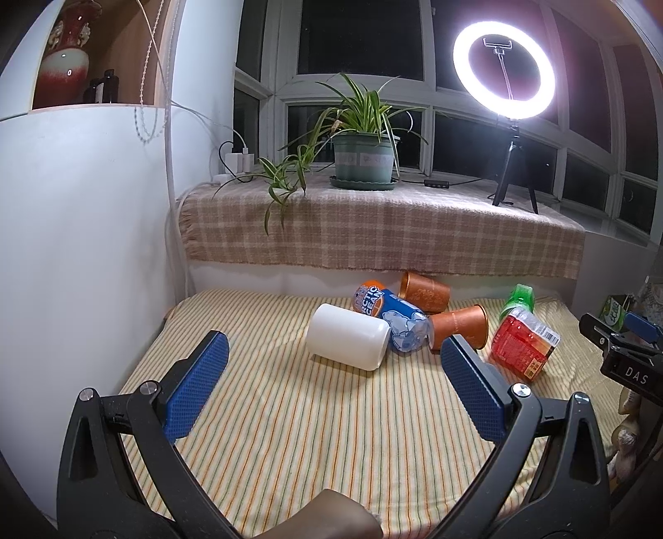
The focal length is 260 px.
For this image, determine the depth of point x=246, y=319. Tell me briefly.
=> The distance between the lens and point x=246, y=319 is 16.8 in.
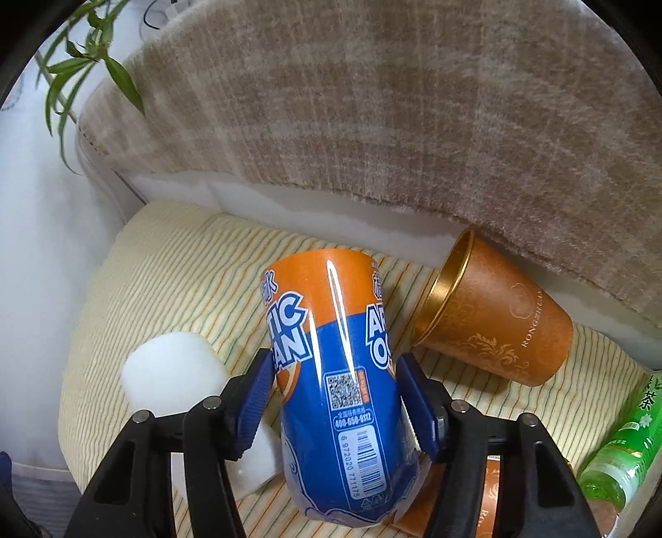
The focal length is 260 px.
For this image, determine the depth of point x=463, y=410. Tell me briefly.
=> The distance between the lens and point x=463, y=410 is 2.8 in.
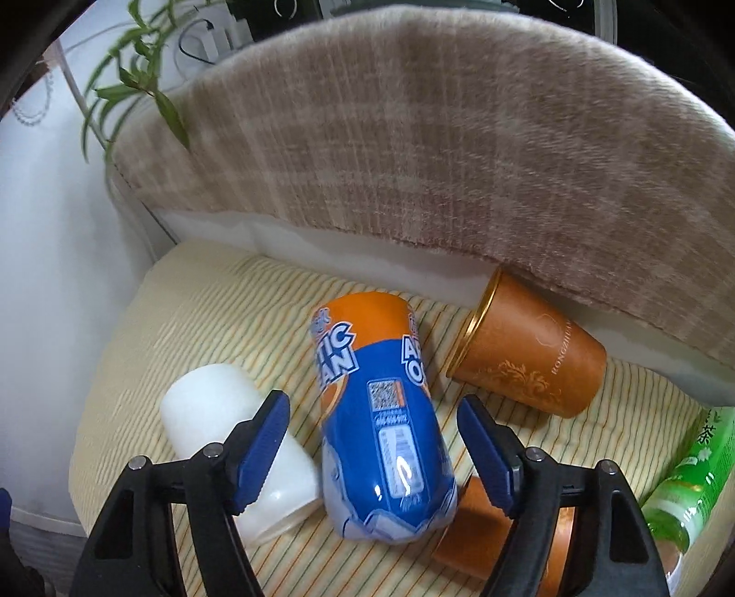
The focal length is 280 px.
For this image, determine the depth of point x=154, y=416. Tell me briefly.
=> The distance between the lens and point x=154, y=416 is 7.8 in.
